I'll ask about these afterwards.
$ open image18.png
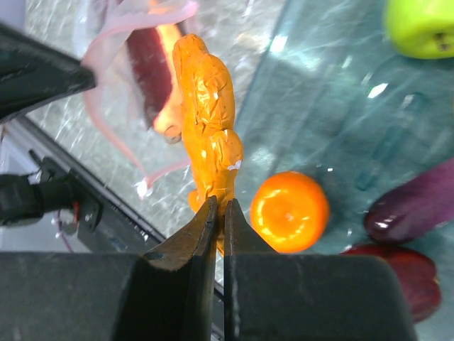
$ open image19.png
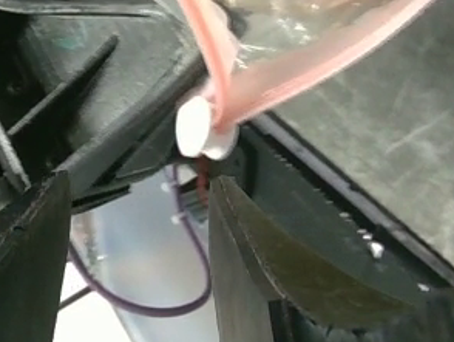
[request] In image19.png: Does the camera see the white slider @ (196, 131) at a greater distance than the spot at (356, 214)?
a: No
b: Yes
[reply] a
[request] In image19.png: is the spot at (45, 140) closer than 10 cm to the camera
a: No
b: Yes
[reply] a
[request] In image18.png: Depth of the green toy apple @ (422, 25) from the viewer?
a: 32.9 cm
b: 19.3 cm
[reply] b
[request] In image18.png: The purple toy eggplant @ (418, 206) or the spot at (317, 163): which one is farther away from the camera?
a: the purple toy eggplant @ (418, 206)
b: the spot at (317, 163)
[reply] b
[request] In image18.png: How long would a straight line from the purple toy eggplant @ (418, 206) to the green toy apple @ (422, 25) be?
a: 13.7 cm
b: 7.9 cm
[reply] a
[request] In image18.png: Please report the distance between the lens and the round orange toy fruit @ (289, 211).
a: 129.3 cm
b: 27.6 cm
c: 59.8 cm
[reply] b
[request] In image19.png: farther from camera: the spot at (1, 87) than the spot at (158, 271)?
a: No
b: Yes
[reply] a
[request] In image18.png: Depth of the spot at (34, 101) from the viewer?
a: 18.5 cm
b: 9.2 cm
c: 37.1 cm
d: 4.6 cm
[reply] a
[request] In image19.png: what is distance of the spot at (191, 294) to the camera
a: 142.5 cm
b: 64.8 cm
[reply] b
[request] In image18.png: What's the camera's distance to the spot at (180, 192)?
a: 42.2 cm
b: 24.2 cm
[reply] a
